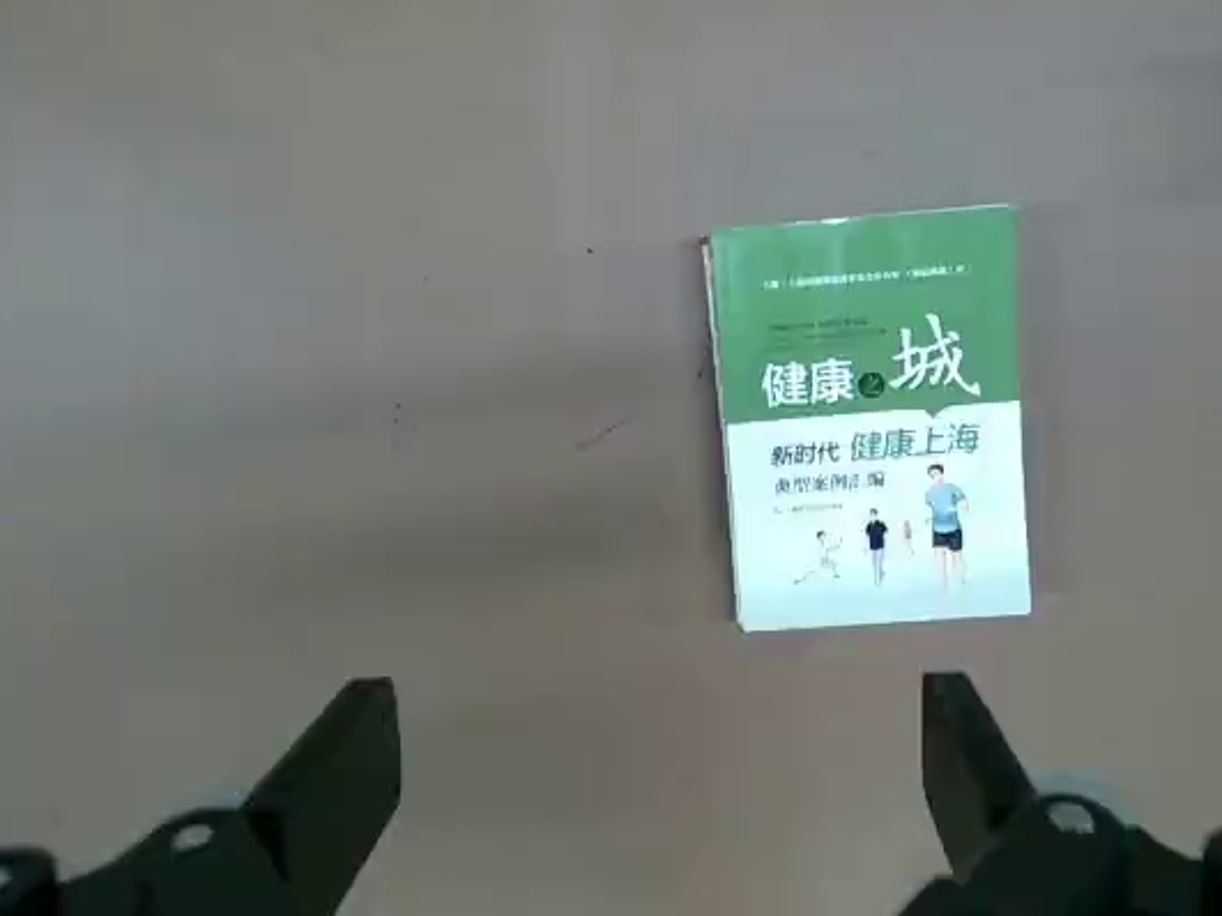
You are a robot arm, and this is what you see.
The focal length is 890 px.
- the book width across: 17.3 centimeters
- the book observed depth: 51.1 centimeters
